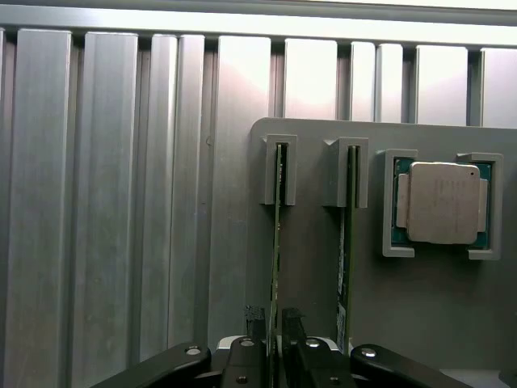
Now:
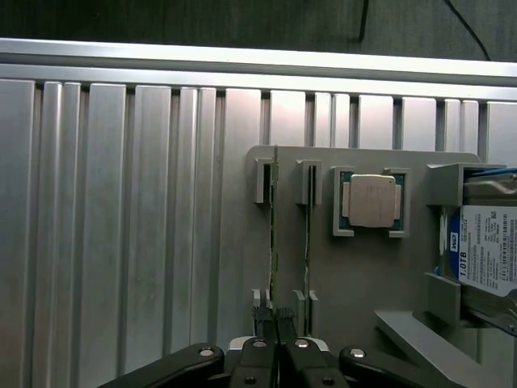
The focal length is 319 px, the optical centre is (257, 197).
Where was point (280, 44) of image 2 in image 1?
hidden
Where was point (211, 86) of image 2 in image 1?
[197, 33]
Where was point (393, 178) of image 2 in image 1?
[475, 168]
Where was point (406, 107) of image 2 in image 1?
[488, 64]
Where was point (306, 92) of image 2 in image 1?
[338, 42]
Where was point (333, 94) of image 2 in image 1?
[378, 44]
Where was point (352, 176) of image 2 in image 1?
[413, 165]
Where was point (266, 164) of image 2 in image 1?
[280, 143]
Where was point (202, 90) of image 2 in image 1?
[184, 38]
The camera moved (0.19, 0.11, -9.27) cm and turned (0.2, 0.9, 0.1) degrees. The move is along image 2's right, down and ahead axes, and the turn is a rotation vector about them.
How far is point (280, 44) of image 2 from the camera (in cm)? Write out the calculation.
Same point in image 1: hidden, so can't triangulate
Depth ≈ 113.1 cm
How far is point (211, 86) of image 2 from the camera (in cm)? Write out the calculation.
Same point in image 1: (197, 33)
Lens distortion: small
Corrected for the turn = (197, 33) rotated by (-0.2, -0.9, -0.1) degrees = (192, 34)
Parallax in y = 34 - 86 = -52 px
Pixels from centre = 34 - 197 = -163 px
Depth = (focal length · move down - pixels from centre · move ahead) / parallax = (319 · 0.11 - (-163) · (-9.27)) / (-52) = (35.09 - 1511.01) / (-52) = -1475.92 / (-52) = 28.4 cm
